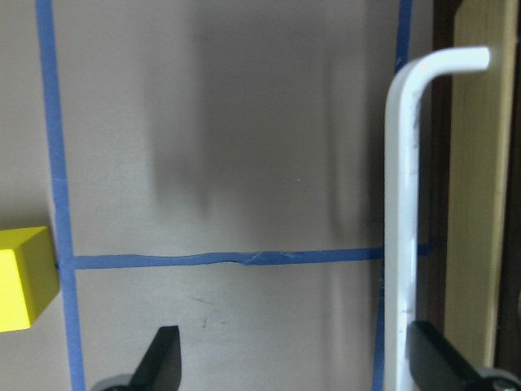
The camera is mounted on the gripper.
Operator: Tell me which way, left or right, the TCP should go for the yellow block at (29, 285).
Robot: Left
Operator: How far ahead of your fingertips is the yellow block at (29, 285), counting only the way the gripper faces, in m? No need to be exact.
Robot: 0.07m
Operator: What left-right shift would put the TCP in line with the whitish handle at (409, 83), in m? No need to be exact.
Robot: 0.05m right
